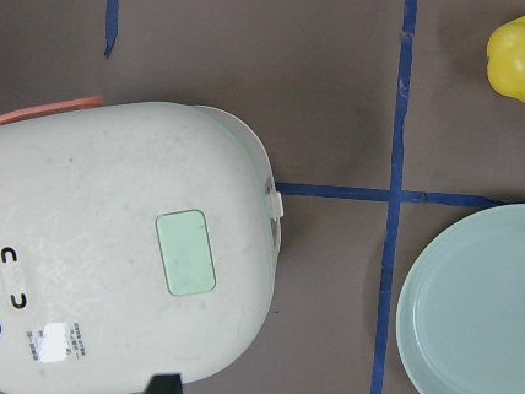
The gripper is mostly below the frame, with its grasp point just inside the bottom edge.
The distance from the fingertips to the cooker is 7 inches.
